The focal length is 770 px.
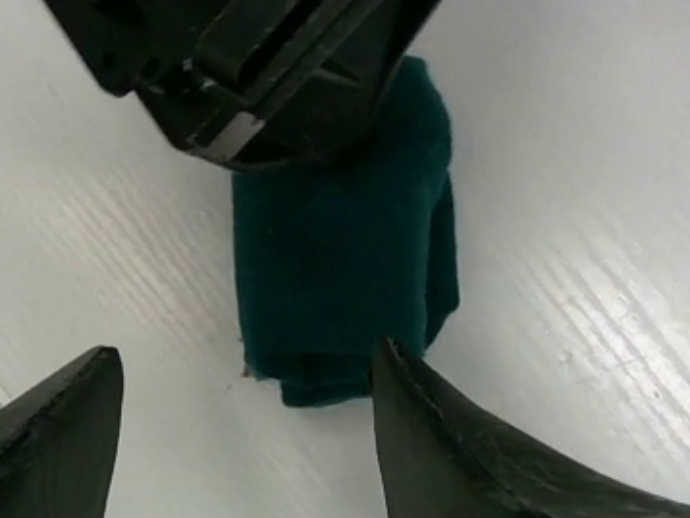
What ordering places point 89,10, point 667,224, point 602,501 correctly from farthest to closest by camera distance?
point 667,224, point 89,10, point 602,501

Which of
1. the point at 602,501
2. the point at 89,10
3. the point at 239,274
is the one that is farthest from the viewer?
the point at 239,274

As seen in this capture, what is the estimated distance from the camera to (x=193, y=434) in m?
0.23

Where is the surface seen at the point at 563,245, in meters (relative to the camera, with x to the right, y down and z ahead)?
(0.061, -0.004, 0.222)

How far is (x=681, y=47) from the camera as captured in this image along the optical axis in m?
0.22

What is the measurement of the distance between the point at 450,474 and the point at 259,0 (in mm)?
67

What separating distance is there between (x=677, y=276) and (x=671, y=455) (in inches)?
1.96

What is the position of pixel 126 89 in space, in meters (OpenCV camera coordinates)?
(-0.034, -0.026, 0.115)

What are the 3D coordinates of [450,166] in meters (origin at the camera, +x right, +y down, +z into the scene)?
(0.030, -0.027, 0.224)

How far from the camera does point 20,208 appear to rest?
0.23 m

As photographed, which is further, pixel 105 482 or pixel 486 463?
pixel 105 482

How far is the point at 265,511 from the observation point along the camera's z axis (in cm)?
22.9

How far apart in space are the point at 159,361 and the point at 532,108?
13.4 centimetres

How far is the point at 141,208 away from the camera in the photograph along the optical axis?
0.23 meters

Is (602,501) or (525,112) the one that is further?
(525,112)

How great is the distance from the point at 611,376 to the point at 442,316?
51mm

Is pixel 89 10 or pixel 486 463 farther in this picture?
pixel 89 10

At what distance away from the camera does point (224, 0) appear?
10.2 cm

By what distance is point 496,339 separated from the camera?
22.3 centimetres

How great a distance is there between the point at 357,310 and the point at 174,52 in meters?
0.09

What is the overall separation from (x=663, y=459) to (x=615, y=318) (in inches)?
1.62

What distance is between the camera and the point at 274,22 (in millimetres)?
108

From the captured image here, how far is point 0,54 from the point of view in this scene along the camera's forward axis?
9.28 inches
